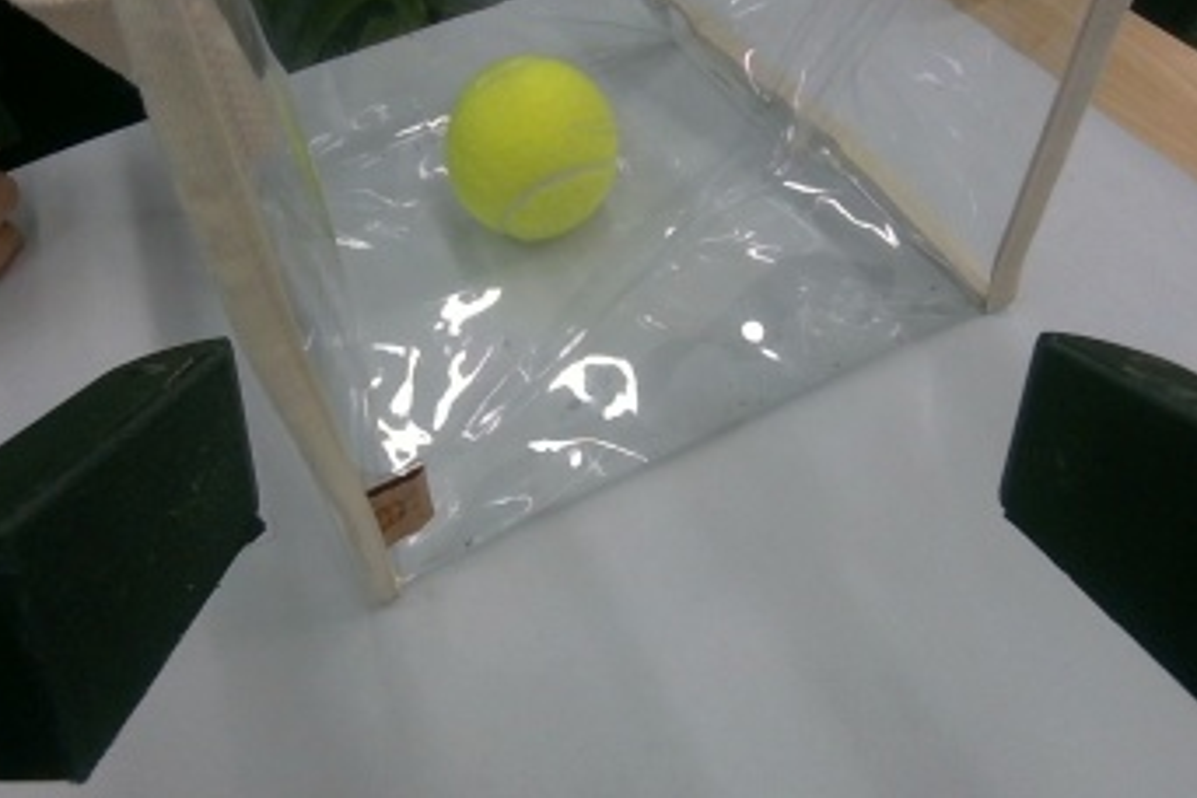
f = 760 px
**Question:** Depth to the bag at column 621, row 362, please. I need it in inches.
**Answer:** It's roughly 11.1 in from the lens.

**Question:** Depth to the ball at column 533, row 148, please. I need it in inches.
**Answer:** It's roughly 10.6 in from the lens.

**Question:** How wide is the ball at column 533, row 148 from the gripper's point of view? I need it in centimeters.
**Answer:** My estimate is 6.4 cm.

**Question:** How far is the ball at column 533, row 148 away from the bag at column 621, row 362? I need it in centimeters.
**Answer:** Estimated: 8.3 cm.

